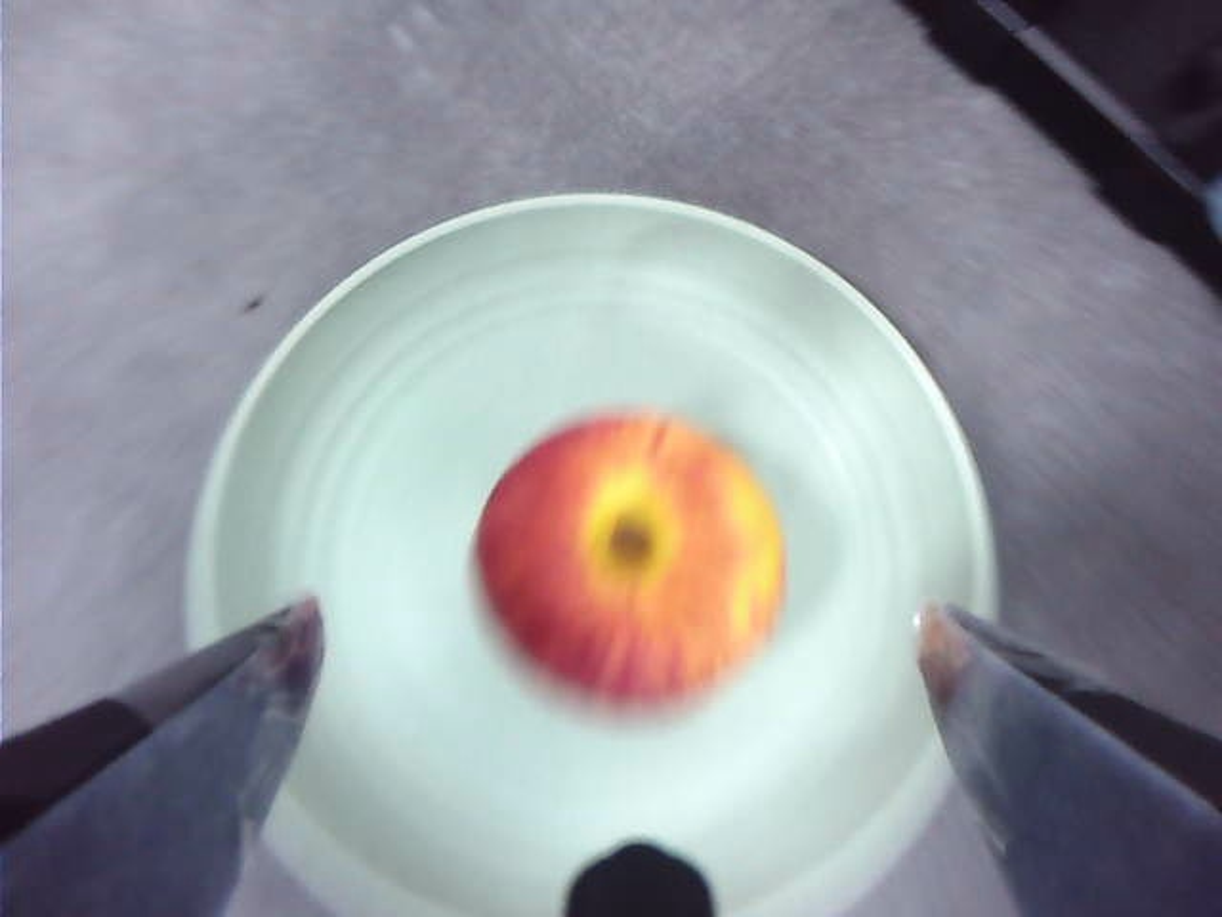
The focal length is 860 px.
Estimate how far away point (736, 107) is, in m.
0.266
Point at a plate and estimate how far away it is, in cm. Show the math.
Location: (455, 788)
Edge pixels: (590, 195), (590, 858)
Apparent size = 858 − 195 = 663 px
Physical size ≈ 18.4 cm
Distance from the camera = focal length × physical size / apparent size = 860 × 18.4 / 663 = 23.9 cm
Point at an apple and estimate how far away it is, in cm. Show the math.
Location: (631, 545)
Edge pixels: (542, 439), (723, 674)
Apparent size = √((723 − 542)² + (674 − 439)²) = 297 px
Physical size ≈ 6.2 cm
Distance from the camera = focal length × physical size / apparent size = 860 × 6.2 / 297 = 18.0 cm
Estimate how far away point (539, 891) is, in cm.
22.4
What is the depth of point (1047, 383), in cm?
24.9
